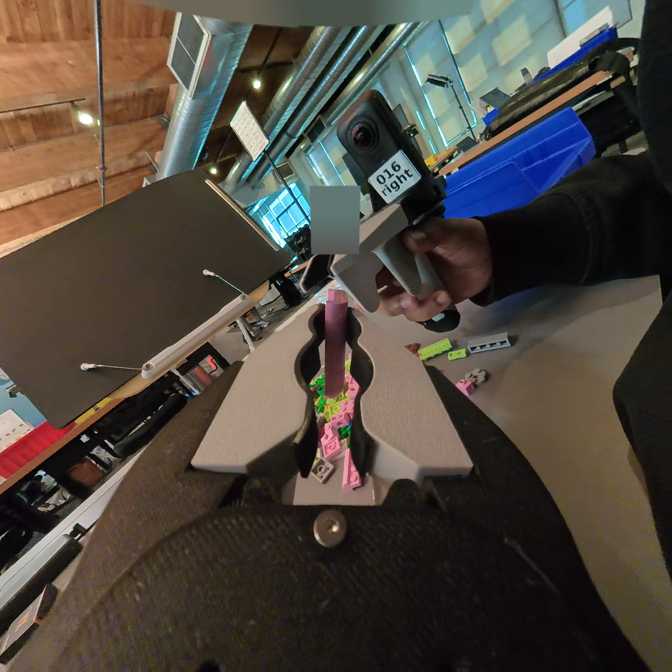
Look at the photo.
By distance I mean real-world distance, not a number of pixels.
est. distance point (163, 578) to point (584, 112) ... 2.0 meters
range point (5, 249) to point (241, 538) ... 6.3 meters
point (93, 476) camera distance ... 3.2 meters
depth of point (5, 249) ... 4.0 meters
camera-to-point (9, 539) distance ... 1.4 meters
point (584, 112) depth value ... 1.3 meters
point-to-point distance point (93, 476)–point (106, 622) ... 4.4 meters
